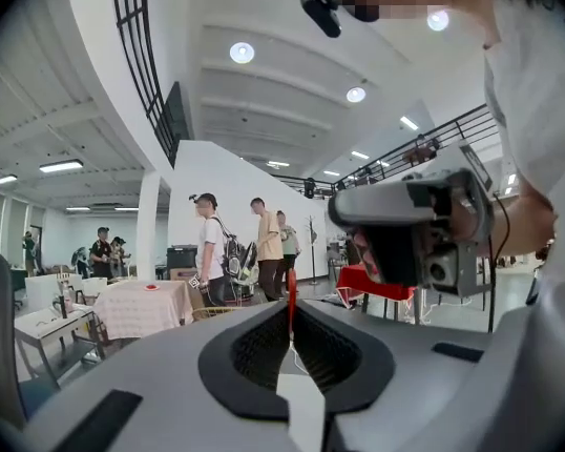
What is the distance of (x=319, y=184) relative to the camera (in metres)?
6.751

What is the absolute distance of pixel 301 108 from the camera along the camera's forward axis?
499.7 centimetres

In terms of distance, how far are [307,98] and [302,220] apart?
168.63 inches

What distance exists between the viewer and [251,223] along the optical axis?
11.557ft

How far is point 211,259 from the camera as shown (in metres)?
1.267

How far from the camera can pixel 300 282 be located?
3690 millimetres

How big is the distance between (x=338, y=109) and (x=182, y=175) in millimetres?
5714

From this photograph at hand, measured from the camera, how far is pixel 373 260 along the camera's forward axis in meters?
0.123

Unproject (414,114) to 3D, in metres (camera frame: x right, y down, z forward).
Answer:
(5.028, -4.378, 4.230)

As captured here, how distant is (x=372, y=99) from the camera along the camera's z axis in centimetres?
420.5

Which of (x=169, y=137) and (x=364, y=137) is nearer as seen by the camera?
(x=169, y=137)

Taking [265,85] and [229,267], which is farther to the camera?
[265,85]

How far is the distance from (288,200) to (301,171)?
17.008 ft

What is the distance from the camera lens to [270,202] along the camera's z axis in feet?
12.465

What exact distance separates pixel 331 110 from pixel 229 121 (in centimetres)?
383.6

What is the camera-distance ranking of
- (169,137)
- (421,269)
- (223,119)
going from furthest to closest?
(223,119) → (169,137) → (421,269)

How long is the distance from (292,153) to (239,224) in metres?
5.686

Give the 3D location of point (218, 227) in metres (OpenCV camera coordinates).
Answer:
(-0.558, 0.013, 1.348)

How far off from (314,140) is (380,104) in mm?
3194

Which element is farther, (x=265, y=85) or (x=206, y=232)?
(x=265, y=85)

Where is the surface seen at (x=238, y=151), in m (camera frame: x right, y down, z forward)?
(-2.091, -3.523, 7.065)

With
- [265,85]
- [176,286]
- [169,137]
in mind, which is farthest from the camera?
[265,85]

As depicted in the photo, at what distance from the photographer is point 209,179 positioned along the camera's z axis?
10.897 ft
